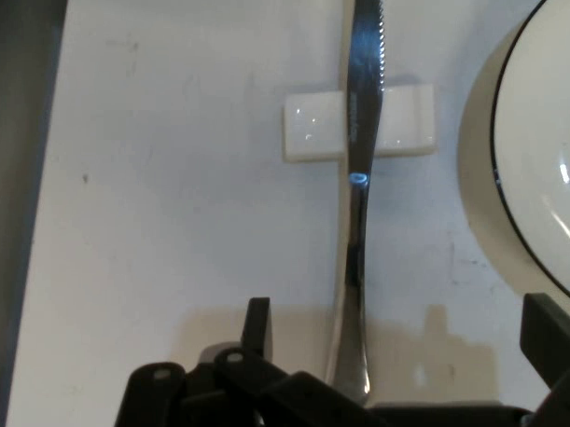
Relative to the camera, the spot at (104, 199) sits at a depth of 31.4 cm.
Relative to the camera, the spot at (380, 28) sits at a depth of 27.7 cm.
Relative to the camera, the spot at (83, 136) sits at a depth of 31.9 cm.
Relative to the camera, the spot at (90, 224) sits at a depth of 31.5 cm.
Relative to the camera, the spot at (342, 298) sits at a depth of 28.6 cm.
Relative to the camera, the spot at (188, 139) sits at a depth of 30.8 cm.
